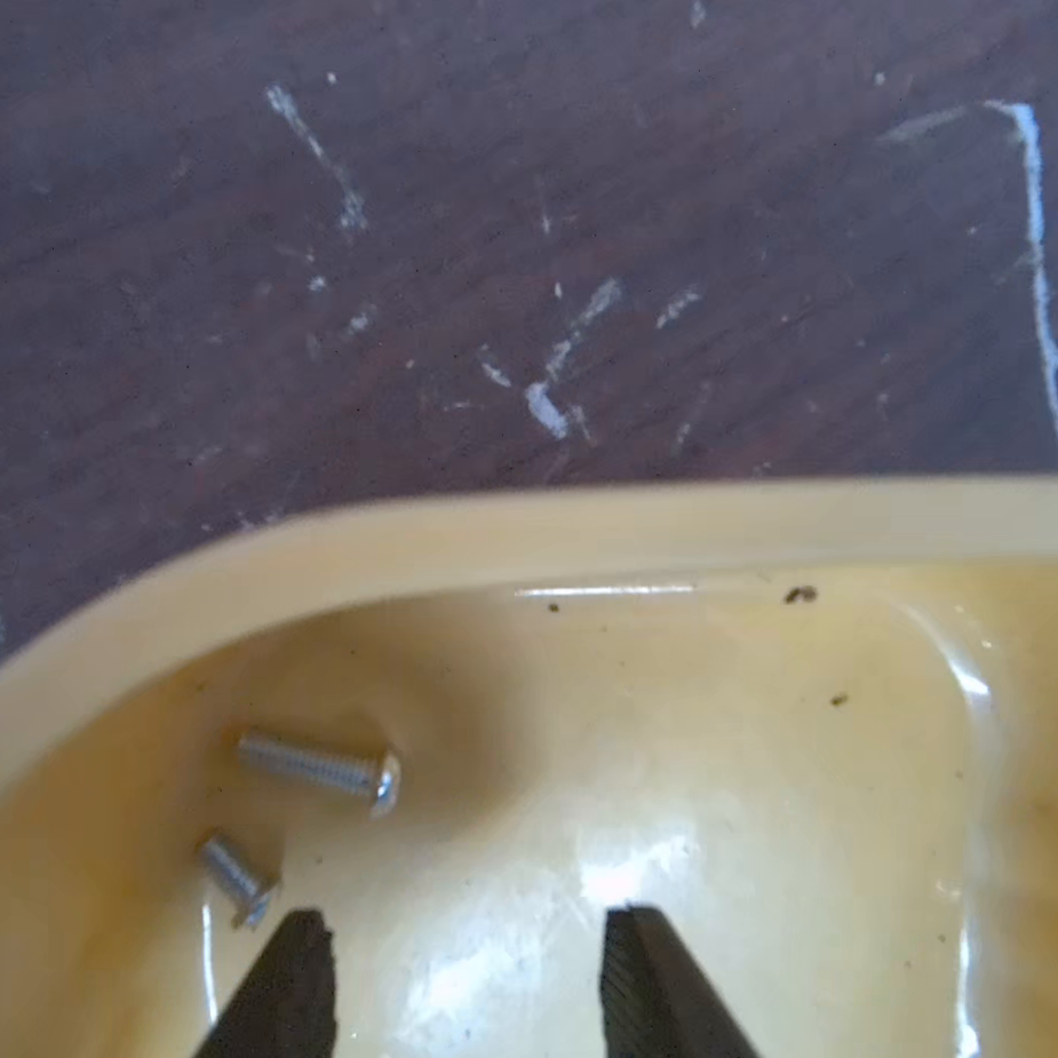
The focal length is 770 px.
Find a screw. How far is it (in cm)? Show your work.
Pixel: (363, 776)
Opposite edges: (252, 764), (398, 786)
Apparent size = √((398 - 252)² + (786 - 764)²) = 148 px
Actual size ≈ 2.2 cm
Distance from the camera = focal length × actual size / apparent size = 770 × 2.2 / 148 = 11.4 cm
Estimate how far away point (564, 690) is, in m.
0.121
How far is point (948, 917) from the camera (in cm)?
13.2
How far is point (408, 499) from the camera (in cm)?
11.7
